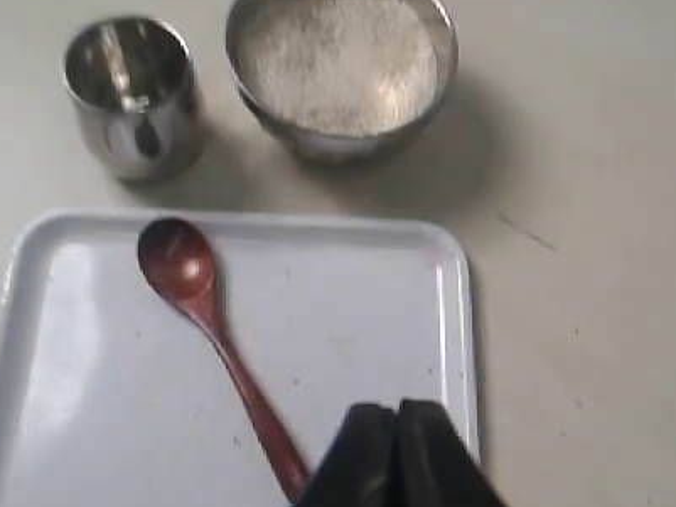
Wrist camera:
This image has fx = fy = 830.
Which is closer: the spot at pixel x=95, y=351, the spot at pixel x=611, y=26?

The spot at pixel x=95, y=351.

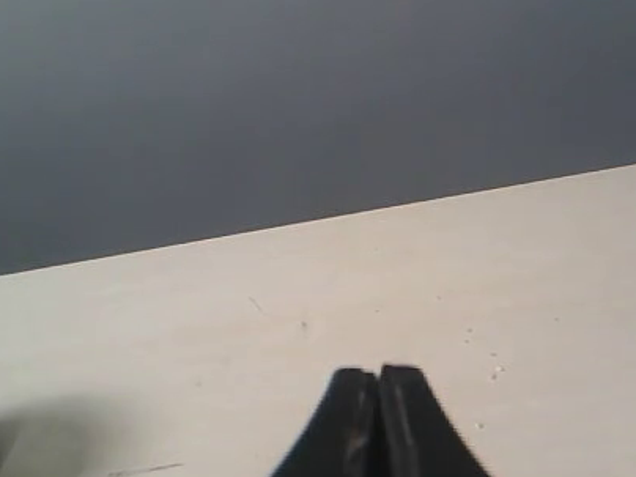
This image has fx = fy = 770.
Which is closer: the spot at pixel x=454, y=7, the spot at pixel x=219, y=290?

The spot at pixel x=219, y=290.

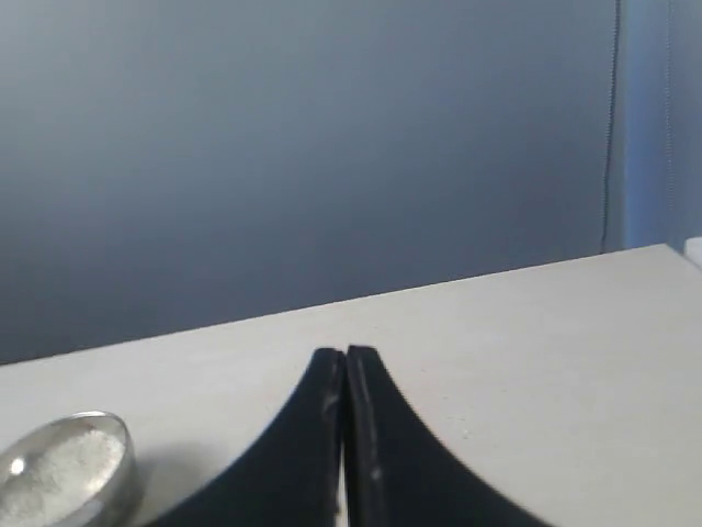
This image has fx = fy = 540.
Which is closer: the spot at pixel x=582, y=54, the bowl seen at x=66, y=467?

The bowl seen at x=66, y=467.

